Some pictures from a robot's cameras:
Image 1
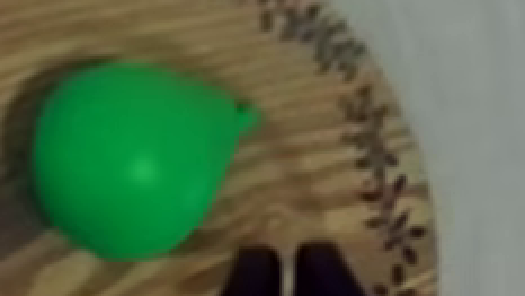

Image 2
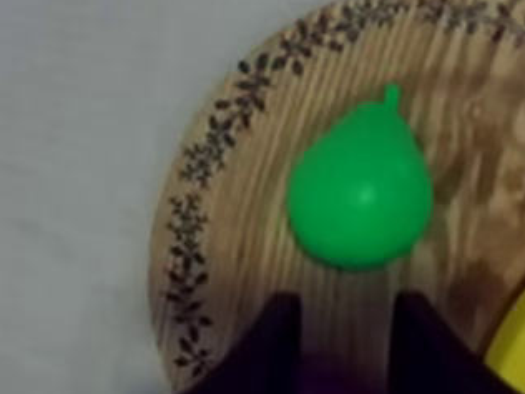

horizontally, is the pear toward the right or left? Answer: right
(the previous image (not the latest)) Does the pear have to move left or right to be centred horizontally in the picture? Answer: right
